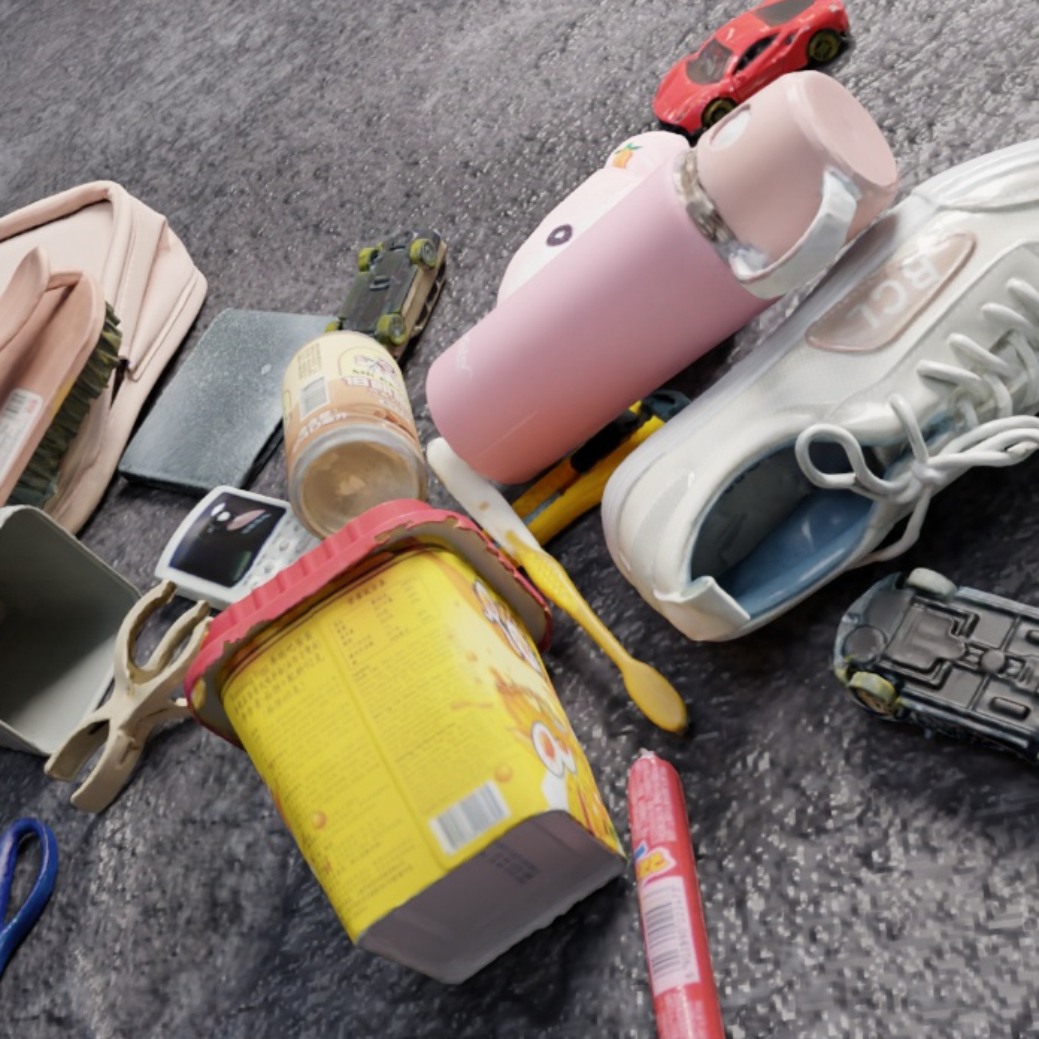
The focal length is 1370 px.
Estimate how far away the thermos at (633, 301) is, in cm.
51.1
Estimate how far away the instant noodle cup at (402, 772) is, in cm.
46.3
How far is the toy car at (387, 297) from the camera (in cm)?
70.0
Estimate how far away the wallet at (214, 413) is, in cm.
73.2
